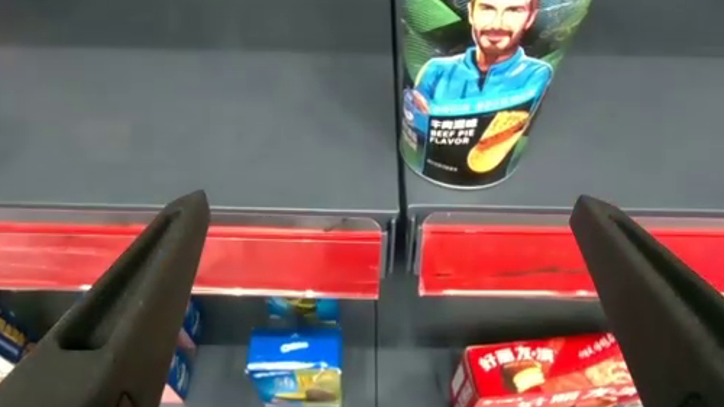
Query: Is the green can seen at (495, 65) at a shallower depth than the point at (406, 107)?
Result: yep
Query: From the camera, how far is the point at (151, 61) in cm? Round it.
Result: 33
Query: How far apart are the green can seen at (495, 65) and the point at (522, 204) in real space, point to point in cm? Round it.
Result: 8
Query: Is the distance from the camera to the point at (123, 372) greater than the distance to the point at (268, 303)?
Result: nope
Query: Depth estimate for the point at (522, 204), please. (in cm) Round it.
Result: 24
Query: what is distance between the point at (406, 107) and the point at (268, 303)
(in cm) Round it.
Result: 42
